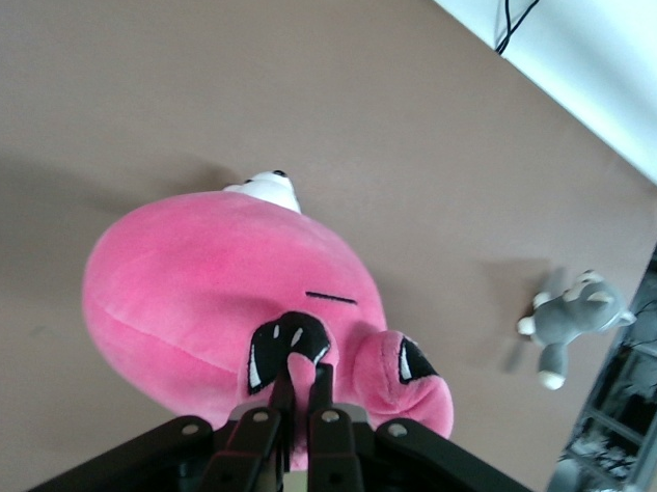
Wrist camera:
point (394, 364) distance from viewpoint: 17 cm
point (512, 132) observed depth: 80 cm
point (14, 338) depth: 52 cm
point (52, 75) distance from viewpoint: 47 cm
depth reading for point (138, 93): 52 cm
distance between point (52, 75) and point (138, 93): 9 cm
